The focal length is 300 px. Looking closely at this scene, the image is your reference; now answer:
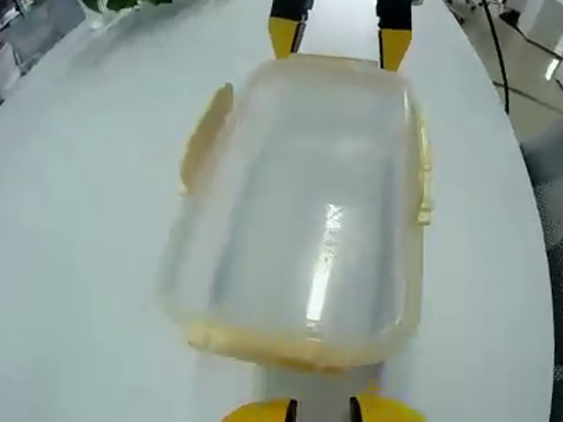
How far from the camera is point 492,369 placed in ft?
0.428

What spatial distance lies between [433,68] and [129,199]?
348 millimetres

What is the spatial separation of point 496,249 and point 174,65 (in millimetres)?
416

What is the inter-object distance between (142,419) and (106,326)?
0.072m

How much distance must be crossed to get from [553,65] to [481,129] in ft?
11.598

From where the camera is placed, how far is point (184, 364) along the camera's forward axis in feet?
0.529

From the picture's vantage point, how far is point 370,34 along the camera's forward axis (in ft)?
1.116

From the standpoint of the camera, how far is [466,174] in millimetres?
208

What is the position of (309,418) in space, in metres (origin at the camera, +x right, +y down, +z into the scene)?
(0.011, 0.116, 0.136)

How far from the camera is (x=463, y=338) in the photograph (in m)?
0.145

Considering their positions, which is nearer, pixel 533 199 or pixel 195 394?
pixel 195 394

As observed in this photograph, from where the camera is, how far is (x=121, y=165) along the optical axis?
0.259 meters

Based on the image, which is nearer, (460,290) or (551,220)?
(460,290)

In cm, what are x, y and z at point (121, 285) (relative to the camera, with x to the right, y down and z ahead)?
(-12.4, 4.9, 19.5)

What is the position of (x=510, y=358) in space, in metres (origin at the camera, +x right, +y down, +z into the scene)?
(0.148, 0.093, 0.131)

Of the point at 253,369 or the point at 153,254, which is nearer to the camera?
the point at 253,369

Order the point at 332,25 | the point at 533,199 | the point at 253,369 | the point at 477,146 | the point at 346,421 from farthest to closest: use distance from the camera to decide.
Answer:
the point at 332,25
the point at 477,146
the point at 533,199
the point at 253,369
the point at 346,421

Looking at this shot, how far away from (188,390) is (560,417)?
0.285m

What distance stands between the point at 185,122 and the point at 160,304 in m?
0.174

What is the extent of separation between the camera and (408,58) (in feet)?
0.989

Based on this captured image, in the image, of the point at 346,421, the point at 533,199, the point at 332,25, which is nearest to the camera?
the point at 346,421

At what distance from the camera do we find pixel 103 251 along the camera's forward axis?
0.212 m

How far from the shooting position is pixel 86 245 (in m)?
0.219
